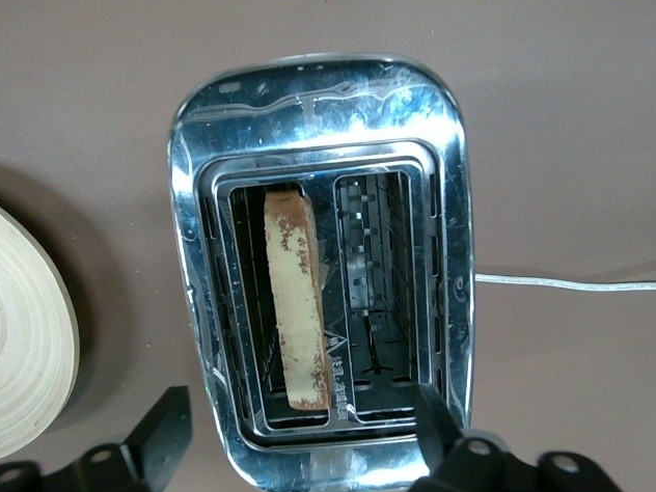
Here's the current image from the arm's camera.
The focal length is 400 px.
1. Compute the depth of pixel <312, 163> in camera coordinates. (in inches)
7.6 in
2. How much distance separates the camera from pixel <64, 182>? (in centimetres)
37.5 cm
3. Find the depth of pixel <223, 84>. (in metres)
0.185 m
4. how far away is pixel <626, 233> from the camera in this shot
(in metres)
0.382 m
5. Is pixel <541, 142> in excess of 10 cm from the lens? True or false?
true
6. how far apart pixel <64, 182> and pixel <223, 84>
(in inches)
10.9 in
